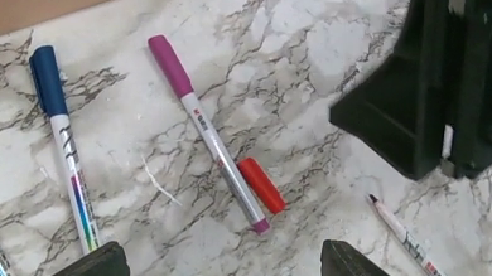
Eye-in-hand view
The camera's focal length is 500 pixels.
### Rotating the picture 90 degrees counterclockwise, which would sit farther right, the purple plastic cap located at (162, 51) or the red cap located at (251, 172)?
the red cap

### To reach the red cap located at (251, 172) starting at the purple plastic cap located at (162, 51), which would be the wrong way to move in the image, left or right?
left

